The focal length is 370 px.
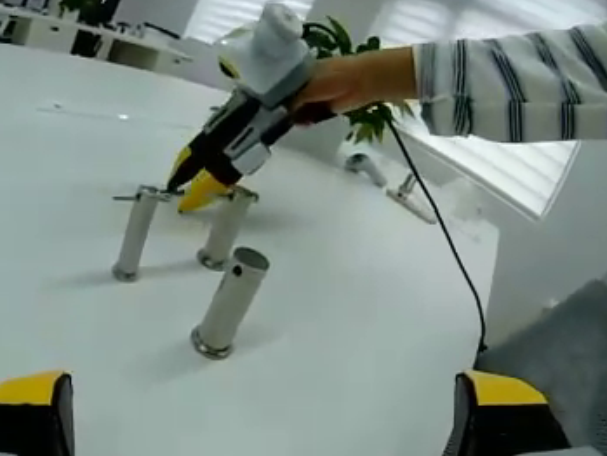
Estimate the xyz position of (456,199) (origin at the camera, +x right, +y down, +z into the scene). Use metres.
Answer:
(0.648, -0.116, 1.465)

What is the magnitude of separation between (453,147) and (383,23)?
112.7cm

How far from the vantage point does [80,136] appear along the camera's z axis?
37.5 centimetres

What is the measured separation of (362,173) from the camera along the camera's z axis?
1051 mm

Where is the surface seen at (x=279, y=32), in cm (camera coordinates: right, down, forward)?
(-1.6, -15.3, 26.1)

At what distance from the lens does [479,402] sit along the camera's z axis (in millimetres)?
89

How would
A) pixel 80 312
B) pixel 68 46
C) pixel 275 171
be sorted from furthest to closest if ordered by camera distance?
pixel 68 46
pixel 275 171
pixel 80 312

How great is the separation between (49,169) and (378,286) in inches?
14.05

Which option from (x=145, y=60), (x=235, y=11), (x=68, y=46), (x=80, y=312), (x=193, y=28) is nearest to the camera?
(x=80, y=312)

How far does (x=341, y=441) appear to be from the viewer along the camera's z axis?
0.186m

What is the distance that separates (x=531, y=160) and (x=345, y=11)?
1.891 meters

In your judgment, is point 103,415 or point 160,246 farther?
point 160,246

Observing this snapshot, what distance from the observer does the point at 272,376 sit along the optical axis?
0.683ft

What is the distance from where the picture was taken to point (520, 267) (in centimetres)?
210.8

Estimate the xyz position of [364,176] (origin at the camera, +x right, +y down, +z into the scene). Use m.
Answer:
(0.174, -0.144, 1.036)

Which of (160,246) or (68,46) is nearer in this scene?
(160,246)

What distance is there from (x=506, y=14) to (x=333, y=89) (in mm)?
2651

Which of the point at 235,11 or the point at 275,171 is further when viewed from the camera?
the point at 235,11

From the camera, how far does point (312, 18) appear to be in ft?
9.497

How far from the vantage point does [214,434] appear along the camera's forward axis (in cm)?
15.4

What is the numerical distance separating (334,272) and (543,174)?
7.583 feet

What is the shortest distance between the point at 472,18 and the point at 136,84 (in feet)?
8.052

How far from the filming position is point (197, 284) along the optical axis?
0.830 ft
